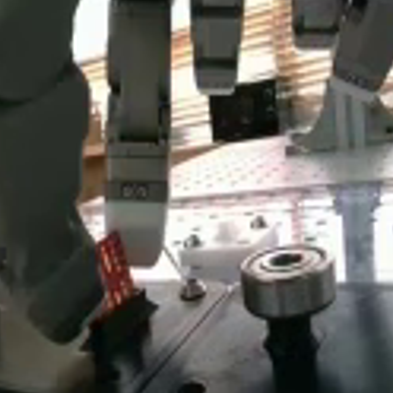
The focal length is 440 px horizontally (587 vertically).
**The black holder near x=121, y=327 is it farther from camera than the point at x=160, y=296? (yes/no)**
No.

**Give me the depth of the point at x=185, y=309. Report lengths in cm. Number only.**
14.7

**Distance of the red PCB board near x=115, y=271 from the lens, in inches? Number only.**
5.6

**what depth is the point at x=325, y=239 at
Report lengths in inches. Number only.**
8.3

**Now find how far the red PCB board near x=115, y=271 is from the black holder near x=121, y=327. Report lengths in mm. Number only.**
15

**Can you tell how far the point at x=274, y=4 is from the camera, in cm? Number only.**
266.7

